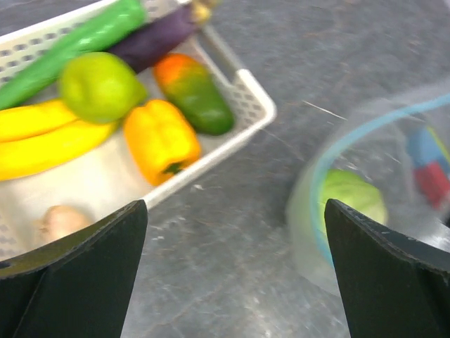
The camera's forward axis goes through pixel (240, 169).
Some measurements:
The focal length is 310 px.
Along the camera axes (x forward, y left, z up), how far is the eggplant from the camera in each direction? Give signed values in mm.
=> (323, 97, 134)
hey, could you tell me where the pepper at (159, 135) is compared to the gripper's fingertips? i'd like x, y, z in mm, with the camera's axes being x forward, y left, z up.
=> (148, 77, 52)
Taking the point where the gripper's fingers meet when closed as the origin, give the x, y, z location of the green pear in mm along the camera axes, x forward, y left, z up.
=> (127, 124, 93)
